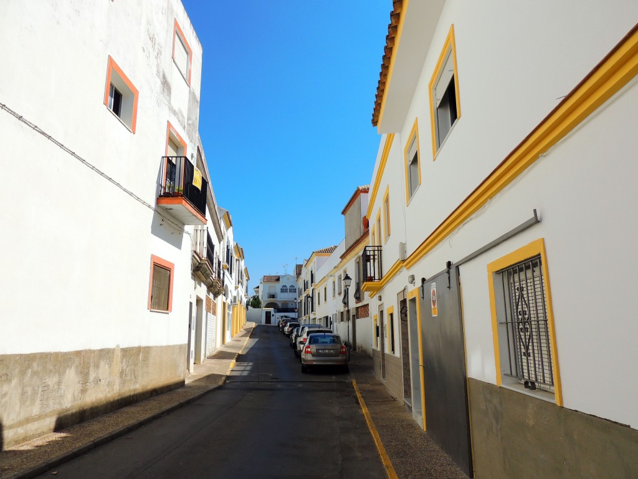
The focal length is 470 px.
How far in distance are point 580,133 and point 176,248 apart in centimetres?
1149

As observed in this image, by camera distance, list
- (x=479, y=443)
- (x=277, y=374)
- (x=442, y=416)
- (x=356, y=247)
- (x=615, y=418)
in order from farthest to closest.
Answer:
(x=356, y=247), (x=277, y=374), (x=442, y=416), (x=479, y=443), (x=615, y=418)

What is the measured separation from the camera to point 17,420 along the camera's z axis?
649cm

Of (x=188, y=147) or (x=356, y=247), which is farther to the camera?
(x=356, y=247)

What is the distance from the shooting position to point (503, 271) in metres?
4.66

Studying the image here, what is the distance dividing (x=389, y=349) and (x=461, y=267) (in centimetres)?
718

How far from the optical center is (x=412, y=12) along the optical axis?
6.77m

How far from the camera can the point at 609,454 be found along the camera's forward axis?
2.73 meters

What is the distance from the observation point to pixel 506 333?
462 cm

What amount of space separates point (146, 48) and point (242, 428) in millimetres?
8522

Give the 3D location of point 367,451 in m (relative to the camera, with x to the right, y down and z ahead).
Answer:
(0.72, 3.16, 7.01)

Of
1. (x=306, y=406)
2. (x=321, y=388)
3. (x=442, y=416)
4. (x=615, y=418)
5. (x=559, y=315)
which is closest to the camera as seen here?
(x=615, y=418)

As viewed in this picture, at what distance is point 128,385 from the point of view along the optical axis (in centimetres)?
994

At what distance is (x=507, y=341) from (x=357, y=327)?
21.7 m

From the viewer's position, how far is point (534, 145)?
3.65 m

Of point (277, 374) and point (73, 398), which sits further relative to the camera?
point (277, 374)

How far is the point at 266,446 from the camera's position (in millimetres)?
7250

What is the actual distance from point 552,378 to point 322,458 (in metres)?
3.91

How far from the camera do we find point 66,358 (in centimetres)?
771

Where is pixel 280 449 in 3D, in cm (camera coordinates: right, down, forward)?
(-58, 315, 707)

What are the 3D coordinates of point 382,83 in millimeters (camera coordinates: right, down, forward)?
(1181, -2915, 8797)

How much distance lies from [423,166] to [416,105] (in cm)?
134

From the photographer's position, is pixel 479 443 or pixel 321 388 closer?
pixel 479 443
